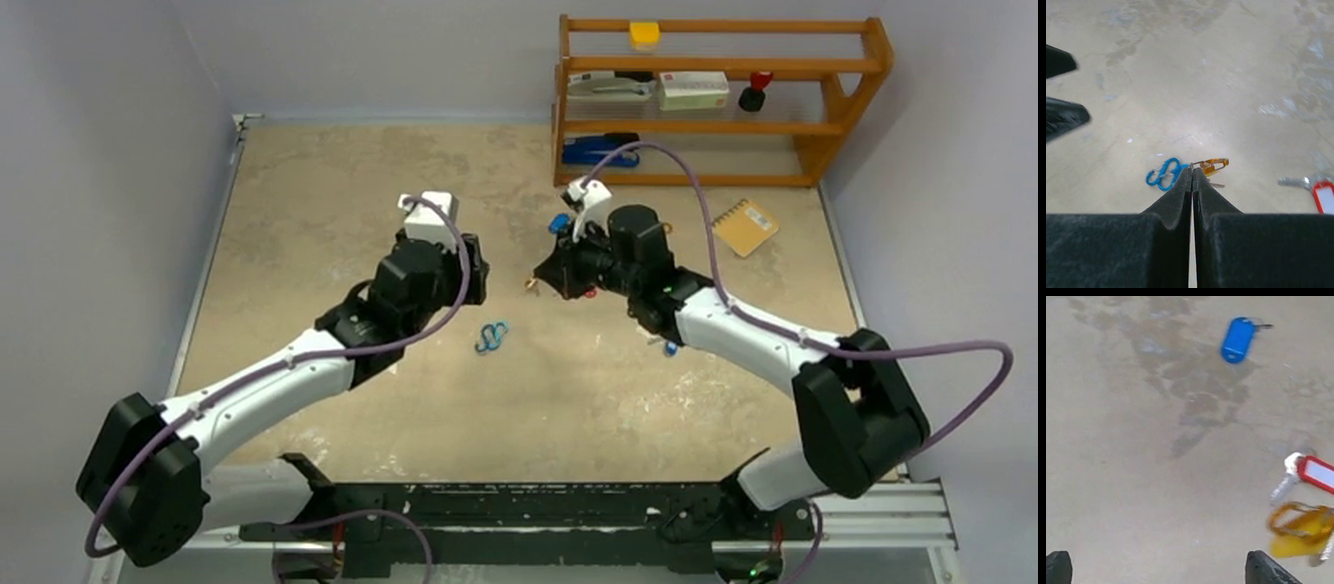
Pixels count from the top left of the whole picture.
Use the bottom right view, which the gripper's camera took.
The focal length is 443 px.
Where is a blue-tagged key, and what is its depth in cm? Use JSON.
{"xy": [1239, 337], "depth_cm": 38.0}
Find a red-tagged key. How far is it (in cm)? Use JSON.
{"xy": [1315, 474], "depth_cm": 35.8}
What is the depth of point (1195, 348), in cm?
37.3
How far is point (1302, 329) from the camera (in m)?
0.406
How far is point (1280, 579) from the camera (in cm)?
11.3
